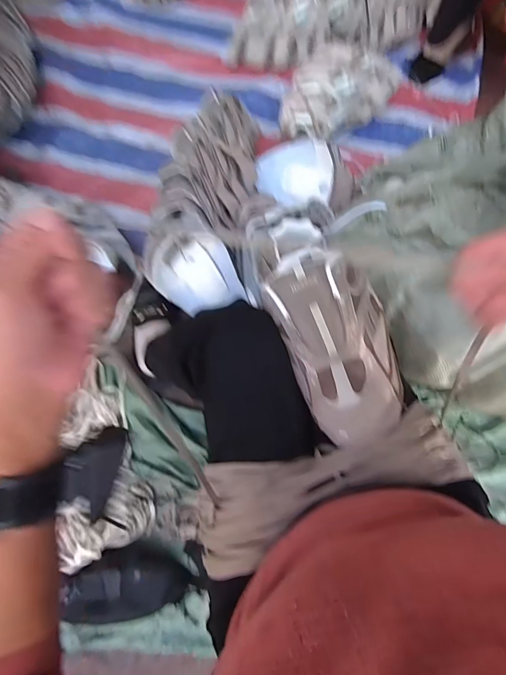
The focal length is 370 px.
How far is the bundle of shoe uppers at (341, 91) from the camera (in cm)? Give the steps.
Endpoints: (287, 90), (397, 90)
Physical size ≈ 27.5 cm
Size in the image = 397 − 287 = 110 px
Depth = focal length × physical size / size in the image = 370 × 27.5 / 110 = 92.5 cm
